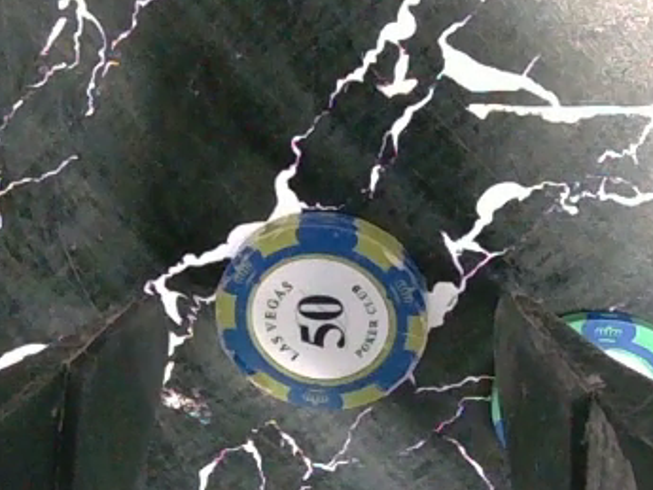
Q: How much distance separates the camera from the green-blue chip at pixel [646, 345]?
A: The camera is 151 mm from the green-blue chip at pixel [646, 345].
Q: Depth to the spot at pixel [284, 216], please.
A: About 154 mm.
Q: Compute the depth of the spot at pixel [165, 203] in camera coordinates.
A: Close to 156 mm.
Q: Say the depth of the spot at pixel [260, 430].
A: The depth is 176 mm.
Q: Compute the depth of the spot at pixel [52, 80] in camera coordinates.
A: The spot at pixel [52, 80] sits about 149 mm away.
Q: Camera distance of the spot at pixel [555, 53]?
A: About 134 mm from the camera.
Q: What's the distance to the spot at pixel [464, 52] from the camera position?
A: It's about 136 mm away.
